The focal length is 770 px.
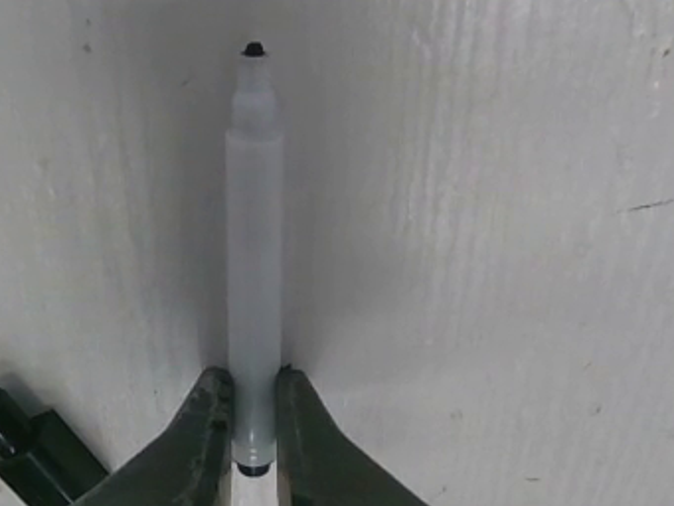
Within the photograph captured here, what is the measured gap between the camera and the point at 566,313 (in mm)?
145

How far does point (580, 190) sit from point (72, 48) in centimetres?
8.5

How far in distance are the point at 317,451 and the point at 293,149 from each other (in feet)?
0.167

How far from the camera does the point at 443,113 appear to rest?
0.408 ft

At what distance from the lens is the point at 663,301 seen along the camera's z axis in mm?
145

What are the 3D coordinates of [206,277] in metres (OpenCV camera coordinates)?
(-0.023, 0.004, 0.136)

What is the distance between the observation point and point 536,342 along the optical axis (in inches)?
5.82

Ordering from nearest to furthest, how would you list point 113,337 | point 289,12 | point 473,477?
point 289,12 → point 113,337 → point 473,477

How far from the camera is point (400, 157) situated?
0.419 ft

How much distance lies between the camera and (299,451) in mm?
97

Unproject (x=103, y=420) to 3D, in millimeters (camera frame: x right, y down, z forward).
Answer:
(-48, 34, 152)

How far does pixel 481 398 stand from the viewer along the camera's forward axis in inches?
6.06

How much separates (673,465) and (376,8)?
0.115m

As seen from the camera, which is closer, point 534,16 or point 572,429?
point 534,16

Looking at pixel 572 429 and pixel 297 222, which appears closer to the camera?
pixel 297 222

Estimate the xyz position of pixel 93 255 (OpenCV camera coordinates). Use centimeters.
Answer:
(-4.3, 0.1, 13.3)

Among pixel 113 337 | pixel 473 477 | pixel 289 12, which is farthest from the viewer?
pixel 473 477

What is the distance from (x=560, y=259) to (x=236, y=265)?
0.057 meters

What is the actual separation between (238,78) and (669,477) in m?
0.124

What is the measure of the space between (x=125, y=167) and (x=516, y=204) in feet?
0.215

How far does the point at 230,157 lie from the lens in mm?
124

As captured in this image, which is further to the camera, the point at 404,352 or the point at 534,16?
the point at 404,352

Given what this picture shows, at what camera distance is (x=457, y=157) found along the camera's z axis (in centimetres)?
12.8
